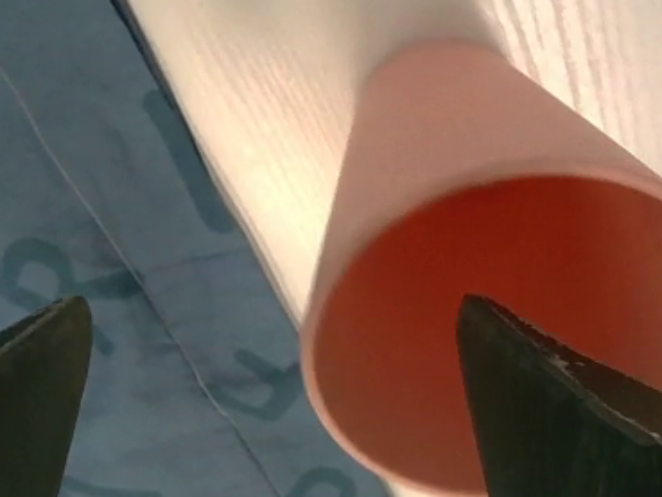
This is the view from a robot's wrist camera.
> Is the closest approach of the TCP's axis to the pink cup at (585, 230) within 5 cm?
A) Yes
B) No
B)
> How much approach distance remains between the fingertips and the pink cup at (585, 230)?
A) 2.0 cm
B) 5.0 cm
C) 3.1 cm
B)
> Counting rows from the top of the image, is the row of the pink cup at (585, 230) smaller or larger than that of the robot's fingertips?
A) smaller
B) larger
A)
